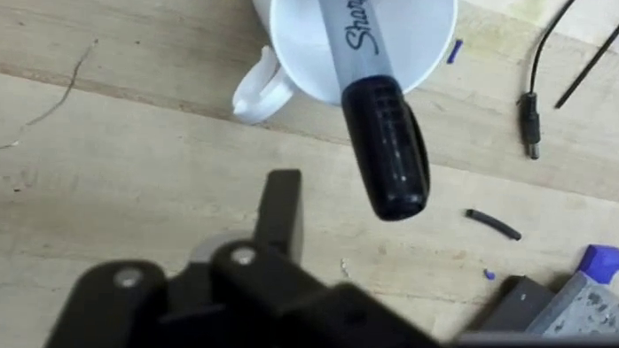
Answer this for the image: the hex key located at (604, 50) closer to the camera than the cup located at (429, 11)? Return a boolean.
false
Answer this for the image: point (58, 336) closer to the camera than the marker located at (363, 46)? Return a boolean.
true
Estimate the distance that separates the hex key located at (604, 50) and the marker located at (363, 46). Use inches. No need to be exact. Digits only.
8
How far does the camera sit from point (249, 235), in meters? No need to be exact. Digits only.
0.36
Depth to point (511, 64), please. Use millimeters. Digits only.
353
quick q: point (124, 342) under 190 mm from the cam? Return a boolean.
true
